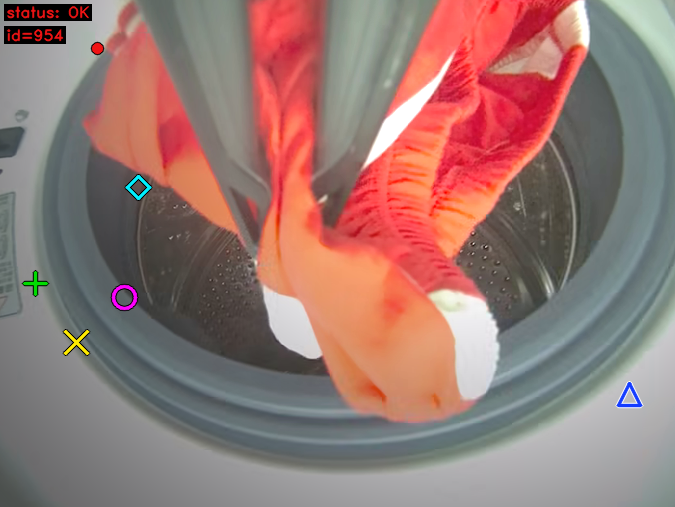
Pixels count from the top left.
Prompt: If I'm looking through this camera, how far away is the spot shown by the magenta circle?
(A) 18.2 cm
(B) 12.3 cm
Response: (A) 18.2 cm

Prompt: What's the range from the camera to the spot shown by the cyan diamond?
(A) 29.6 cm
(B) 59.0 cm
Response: (A) 29.6 cm

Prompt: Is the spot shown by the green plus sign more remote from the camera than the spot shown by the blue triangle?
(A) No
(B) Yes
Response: (B) Yes

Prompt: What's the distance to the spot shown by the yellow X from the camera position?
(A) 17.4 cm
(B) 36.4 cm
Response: (A) 17.4 cm

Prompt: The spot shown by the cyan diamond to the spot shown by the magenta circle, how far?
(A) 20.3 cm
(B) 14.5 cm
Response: (B) 14.5 cm

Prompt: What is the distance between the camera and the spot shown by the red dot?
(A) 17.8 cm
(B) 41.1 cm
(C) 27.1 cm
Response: (C) 27.1 cm

